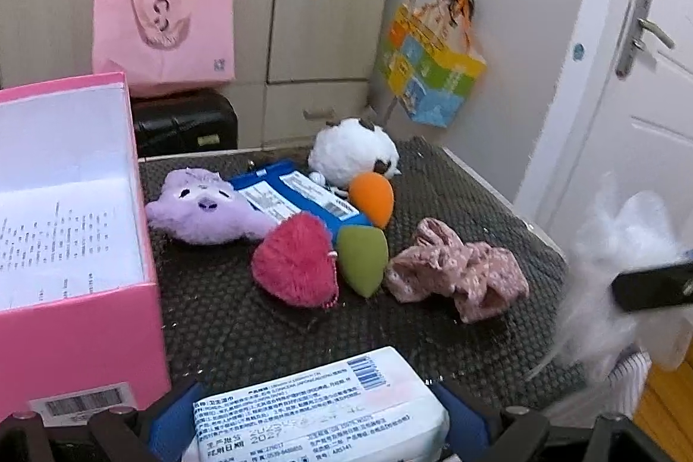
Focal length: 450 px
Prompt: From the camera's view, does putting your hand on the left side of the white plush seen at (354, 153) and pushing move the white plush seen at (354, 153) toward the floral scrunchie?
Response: Yes.

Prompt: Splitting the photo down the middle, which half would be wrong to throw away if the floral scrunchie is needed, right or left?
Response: Right.

